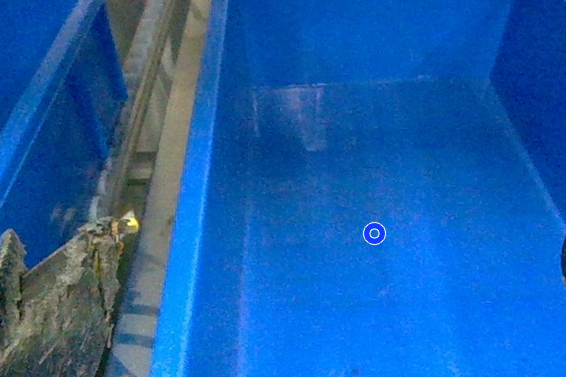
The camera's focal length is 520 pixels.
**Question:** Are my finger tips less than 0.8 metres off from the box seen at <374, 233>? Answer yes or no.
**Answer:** Yes

